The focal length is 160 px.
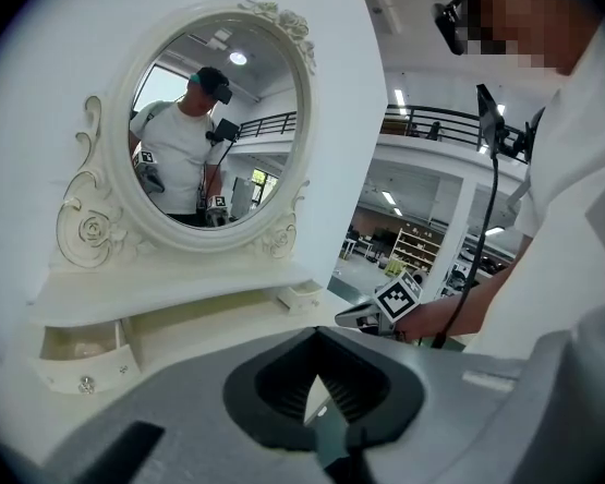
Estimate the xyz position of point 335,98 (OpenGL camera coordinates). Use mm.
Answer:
(125, 578, -539)

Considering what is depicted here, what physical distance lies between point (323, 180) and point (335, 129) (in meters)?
0.23

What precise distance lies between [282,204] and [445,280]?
111.07 inches

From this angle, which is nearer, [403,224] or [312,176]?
[312,176]

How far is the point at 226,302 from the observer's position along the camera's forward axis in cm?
43.7

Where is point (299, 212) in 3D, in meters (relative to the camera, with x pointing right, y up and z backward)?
(-0.013, 0.117, -0.632)

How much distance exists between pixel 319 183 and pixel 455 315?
0.63 metres

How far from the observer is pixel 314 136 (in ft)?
1.70

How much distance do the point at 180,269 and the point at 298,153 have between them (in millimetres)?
496

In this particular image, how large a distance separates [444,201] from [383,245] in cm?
236.1

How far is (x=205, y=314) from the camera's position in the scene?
0.36 m

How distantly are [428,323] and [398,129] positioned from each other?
4058 millimetres

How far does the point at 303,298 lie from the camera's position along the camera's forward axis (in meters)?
0.48

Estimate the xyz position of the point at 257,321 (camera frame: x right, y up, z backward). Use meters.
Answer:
(-0.123, -0.215, -0.413)

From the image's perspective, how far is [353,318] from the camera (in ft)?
1.07

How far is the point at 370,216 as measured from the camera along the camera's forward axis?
17.291 feet

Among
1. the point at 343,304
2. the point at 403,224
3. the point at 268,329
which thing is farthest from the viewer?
the point at 403,224

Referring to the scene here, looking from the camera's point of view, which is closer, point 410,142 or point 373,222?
point 410,142

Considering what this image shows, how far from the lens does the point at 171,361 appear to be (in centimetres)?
21.4

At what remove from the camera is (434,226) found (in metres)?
4.29

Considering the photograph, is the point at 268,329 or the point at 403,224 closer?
the point at 268,329

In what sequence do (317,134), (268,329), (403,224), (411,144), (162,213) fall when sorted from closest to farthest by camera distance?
(162,213), (268,329), (317,134), (411,144), (403,224)

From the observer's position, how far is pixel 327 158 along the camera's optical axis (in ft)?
2.13
